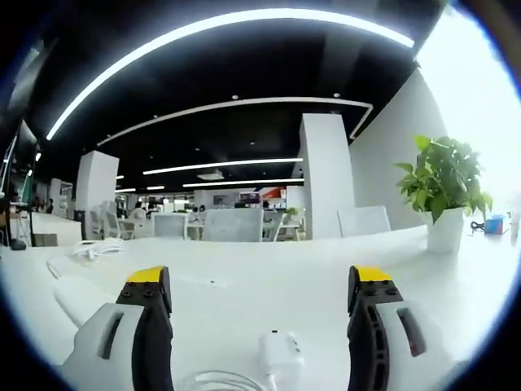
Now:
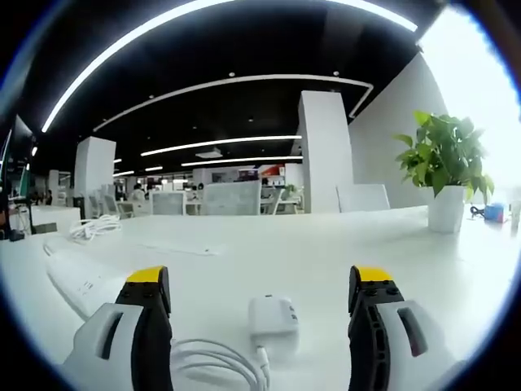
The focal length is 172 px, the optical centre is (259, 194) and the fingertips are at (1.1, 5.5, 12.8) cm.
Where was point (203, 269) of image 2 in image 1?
[208, 301]
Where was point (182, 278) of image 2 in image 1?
[189, 310]
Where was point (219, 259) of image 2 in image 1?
[224, 292]
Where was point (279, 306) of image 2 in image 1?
[285, 340]
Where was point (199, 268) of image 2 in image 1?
[204, 300]
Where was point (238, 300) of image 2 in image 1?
[246, 333]
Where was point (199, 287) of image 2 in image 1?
[206, 320]
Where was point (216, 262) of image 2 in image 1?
[221, 295]
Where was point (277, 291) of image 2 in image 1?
[282, 324]
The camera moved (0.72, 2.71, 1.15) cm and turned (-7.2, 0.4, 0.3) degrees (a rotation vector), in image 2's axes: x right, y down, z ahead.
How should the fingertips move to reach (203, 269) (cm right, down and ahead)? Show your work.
Same point in image 1: (208, 301)
Lens distortion: too large to triangulate
Depth by eye ≈ 25.2 cm
Right of the camera ≈ -9.2 cm
Down from the camera ≈ 12.3 cm
From the fingertips = (right, down, depth) − fingertips = (-9.2, 12.3, 25.2) − (1.1, 5.5, 12.8) = (-10.3, 6.8, 12.4) cm
If I closed now, would that point be between the fingertips? no
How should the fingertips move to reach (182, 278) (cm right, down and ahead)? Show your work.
Same point in image 1: (189, 310)
Lens distortion: too large to triangulate
Depth by eye ≈ 21.3 cm
Right of the camera ≈ -11.3 cm
Down from the camera ≈ 12.4 cm
From the fingertips = (right, down, depth) − fingertips = (-11.3, 12.4, 21.3) − (1.1, 5.5, 12.8) = (-12.4, 6.9, 8.5) cm
If I closed now, would that point be between the fingertips? no
